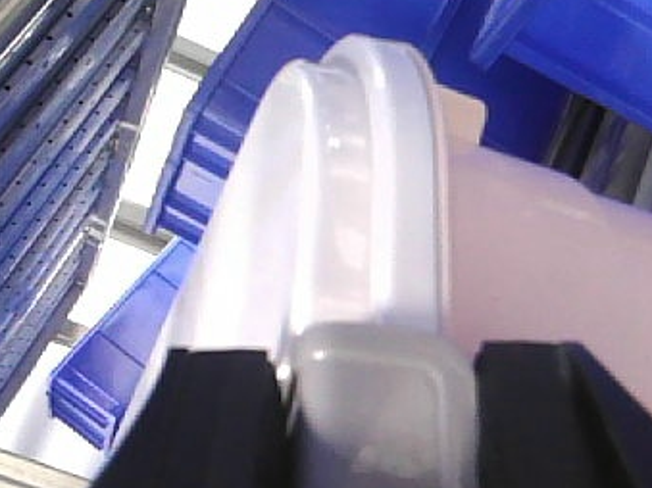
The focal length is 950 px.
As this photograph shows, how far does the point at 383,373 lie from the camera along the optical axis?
0.323ft

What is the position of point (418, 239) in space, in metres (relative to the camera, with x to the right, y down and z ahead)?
(0.011, -0.001, 0.116)

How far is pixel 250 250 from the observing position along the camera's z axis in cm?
17.4

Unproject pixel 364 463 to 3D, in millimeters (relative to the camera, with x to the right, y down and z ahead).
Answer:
(4, 21, 94)

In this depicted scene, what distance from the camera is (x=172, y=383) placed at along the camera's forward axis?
0.100 meters

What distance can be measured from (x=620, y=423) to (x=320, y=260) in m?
0.040

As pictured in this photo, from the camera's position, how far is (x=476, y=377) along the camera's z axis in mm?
100

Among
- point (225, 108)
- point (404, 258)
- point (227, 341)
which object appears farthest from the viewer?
point (225, 108)

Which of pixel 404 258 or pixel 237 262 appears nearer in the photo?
pixel 404 258

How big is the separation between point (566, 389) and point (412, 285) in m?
0.022

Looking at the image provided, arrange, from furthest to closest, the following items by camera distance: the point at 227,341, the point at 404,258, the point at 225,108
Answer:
1. the point at 225,108
2. the point at 227,341
3. the point at 404,258

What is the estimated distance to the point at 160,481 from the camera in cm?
8.6

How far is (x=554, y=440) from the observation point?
91 mm

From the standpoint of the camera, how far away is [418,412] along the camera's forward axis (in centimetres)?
9.7

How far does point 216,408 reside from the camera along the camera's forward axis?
0.096m

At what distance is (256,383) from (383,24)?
2.791 ft

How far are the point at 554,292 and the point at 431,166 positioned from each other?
0.118 feet

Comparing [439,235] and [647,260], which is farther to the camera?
[647,260]

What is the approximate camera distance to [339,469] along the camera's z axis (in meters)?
0.094

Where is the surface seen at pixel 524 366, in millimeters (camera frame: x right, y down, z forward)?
(21, 13, 102)

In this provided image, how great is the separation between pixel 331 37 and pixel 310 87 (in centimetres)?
78.3

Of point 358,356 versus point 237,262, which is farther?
point 237,262
